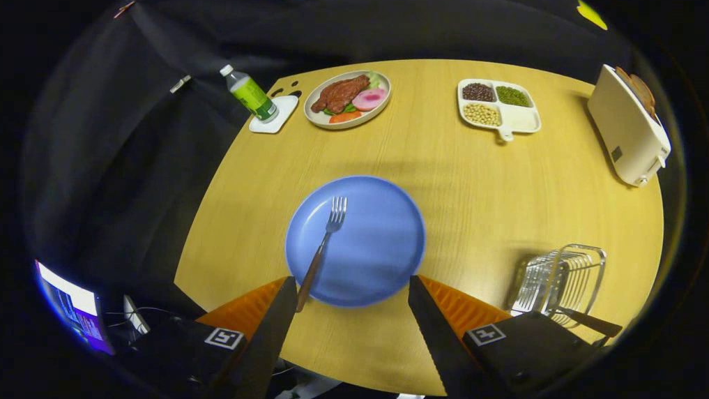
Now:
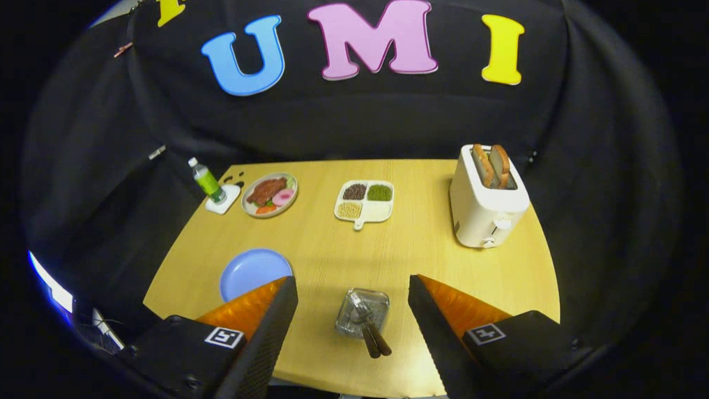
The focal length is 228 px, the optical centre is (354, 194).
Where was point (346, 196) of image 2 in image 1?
[468, 96]
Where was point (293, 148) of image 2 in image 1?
[368, 43]
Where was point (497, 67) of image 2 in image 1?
out of view
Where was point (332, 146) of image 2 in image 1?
[425, 39]
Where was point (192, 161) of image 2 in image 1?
[226, 69]
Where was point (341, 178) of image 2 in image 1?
[449, 76]
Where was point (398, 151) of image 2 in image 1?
[508, 54]
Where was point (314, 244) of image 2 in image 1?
[443, 163]
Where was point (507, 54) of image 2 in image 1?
out of view
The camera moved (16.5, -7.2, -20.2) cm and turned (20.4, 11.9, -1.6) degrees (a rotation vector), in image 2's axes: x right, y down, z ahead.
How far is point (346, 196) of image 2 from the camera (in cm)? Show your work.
Same point in image 1: (468, 96)
Lens distortion: too large to triangulate
Estimated depth: about 66.2 cm
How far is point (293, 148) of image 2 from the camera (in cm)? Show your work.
Same point in image 1: (368, 43)
Lens distortion: too large to triangulate
Estimated depth: about 83.2 cm
